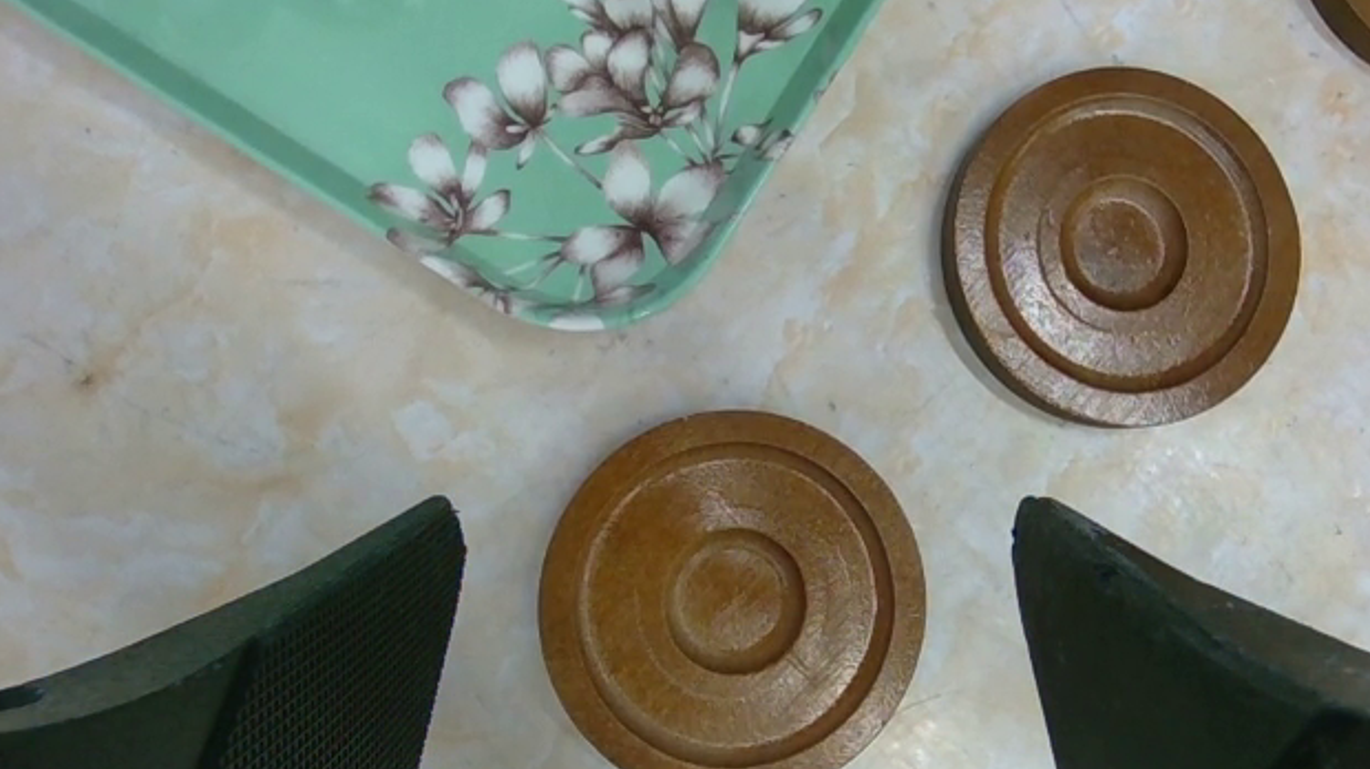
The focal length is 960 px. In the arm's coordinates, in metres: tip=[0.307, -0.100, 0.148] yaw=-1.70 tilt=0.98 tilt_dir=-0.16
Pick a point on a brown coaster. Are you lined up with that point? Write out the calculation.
Brown coaster: at (730, 593)
Spot straight below the gripper: (716, 515)
Offset right in the image ≈ 0.004 m
Offset up in the image ≈ -0.023 m
Image right, in the arm's axes = (cos(yaw), sin(yaw)) = (cos(-1.70), sin(-1.70)) = (-0.129, -0.992)
Image up, in the arm's axes = (-sin(yaw), cos(yaw)) = (0.992, -0.129)
Move = offset right × image right + offset up × image up = 0.004 × (-0.129, -0.992) + (-0.023) × (0.992, -0.129) = (-0.023, -0.001) m
Goal = tip + move = (0.307, -0.100) + (-0.023, -0.001) = (0.284, -0.101) m
Distance to move = √((-0.023)² + (-0.001)²) = 0.023 m
Lined up (within 0.02 m)? 0.023 ≥ 0.02, so no
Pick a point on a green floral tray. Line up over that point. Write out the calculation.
Green floral tray: at (522, 62)
Spot straight below the gripper: (716, 515)
Offset right in the image ≈ -0.057 m
Offset up in the image ≈ 0.131 m
Image right, in the arm's axes = (cos(yaw), sin(yaw)) = (cos(-1.70), sin(-1.70)) = (-0.129, -0.992)
Image up, in the arm's axes = (-sin(yaw), cos(yaw)) = (0.992, -0.129)
Move = offset right × image right + offset up × image up = -0.057 × (-0.129, -0.992) + 0.131 × (0.992, -0.129) = (0.137, 0.040) m
Goal = tip + move = (0.307, -0.100) + (0.137, 0.040) = (0.444, -0.060) m
Distance to move = √(0.137² + 0.040²) = 0.143 m
Lined up to begin with (within 0.02 m)? 0.143 ≥ 0.02, so no
